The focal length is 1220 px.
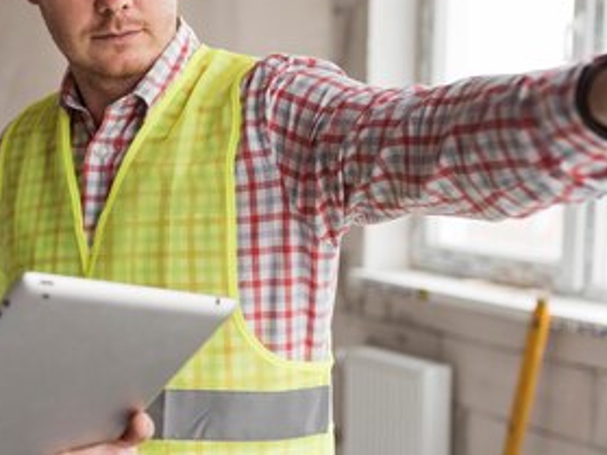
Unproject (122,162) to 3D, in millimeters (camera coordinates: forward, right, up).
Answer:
(1700, -253, 91)

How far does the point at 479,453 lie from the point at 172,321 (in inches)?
128

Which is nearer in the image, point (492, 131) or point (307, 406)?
point (492, 131)

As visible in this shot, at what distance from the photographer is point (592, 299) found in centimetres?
407

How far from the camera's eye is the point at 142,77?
173cm

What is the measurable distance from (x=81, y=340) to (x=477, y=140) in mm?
424

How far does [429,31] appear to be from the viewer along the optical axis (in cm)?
451

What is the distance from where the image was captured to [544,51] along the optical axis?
4259 mm

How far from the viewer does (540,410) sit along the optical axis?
13.1 ft

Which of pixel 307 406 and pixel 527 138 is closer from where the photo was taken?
pixel 527 138

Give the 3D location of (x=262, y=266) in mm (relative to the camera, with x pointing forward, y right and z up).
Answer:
(1624, -55, -52)

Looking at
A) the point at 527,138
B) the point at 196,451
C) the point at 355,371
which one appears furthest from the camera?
the point at 355,371

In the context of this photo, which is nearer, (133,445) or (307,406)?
(133,445)

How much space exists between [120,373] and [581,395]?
9.51 ft

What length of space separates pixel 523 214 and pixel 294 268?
47 cm

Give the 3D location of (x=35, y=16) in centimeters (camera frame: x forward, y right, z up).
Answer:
(494, -110, 87)

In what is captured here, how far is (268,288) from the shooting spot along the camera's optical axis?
163cm

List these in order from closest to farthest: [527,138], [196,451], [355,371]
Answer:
[527,138] → [196,451] → [355,371]

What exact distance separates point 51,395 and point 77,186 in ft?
2.10

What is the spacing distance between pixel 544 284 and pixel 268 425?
2709 millimetres

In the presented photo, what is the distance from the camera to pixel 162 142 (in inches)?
66.4

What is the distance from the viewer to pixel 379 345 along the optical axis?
4.51m

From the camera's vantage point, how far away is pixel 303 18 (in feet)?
15.1
